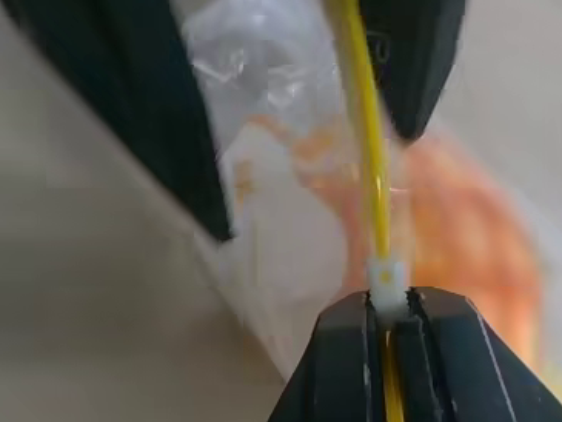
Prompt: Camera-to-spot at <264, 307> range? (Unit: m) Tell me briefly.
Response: Close to 0.111 m.

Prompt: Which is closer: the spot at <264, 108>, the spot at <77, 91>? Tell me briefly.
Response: It looks like the spot at <77, 91> is nearer.

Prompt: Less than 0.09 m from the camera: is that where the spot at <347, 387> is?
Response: Yes.

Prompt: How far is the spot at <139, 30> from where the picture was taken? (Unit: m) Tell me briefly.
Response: About 0.080 m.

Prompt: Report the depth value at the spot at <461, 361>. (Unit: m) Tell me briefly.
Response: About 0.068 m from the camera.

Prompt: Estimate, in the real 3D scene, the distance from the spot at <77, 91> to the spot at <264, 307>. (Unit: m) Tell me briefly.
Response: 0.050 m

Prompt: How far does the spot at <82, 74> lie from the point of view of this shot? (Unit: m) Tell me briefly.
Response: The depth is 0.079 m.

